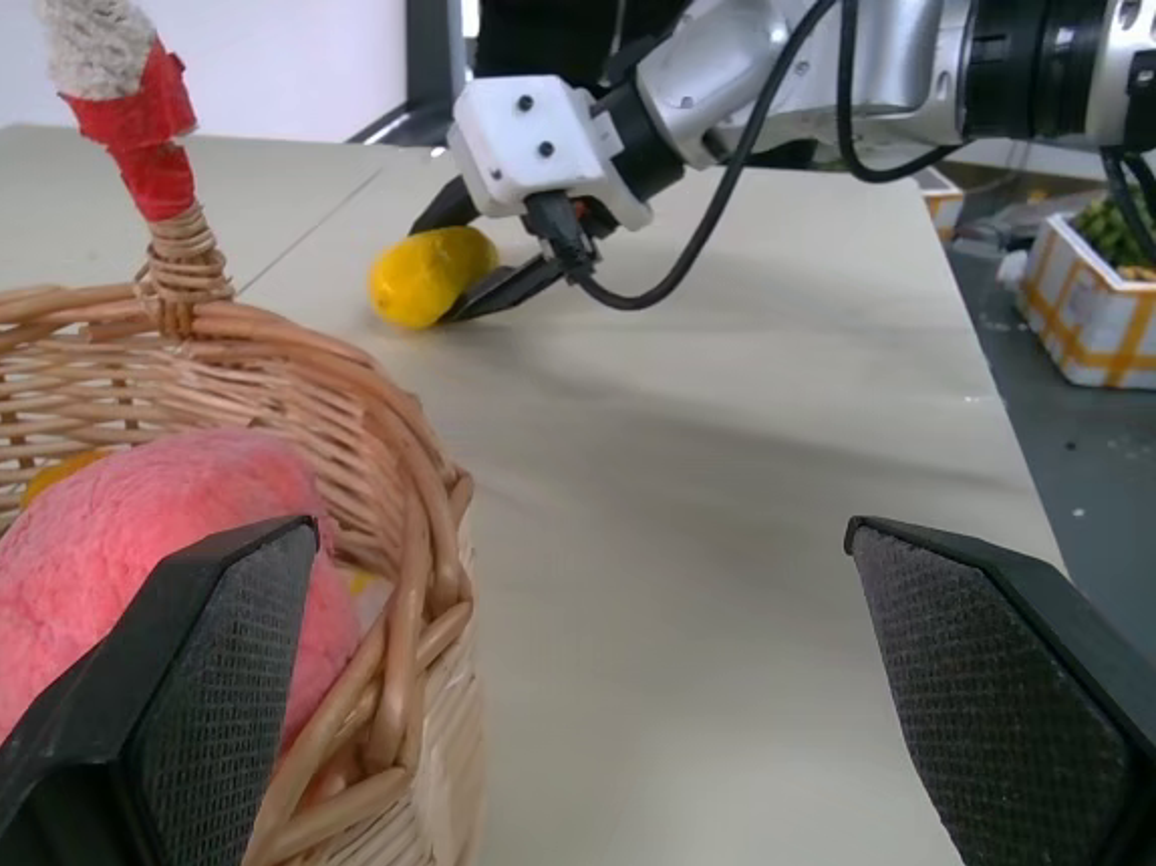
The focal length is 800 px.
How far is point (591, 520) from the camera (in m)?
0.296
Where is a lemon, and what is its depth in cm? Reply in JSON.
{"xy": [419, 278], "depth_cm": 39.3}
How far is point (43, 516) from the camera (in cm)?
14.1
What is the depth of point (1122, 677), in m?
0.063
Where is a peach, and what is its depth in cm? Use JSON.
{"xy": [117, 576], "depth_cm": 12.8}
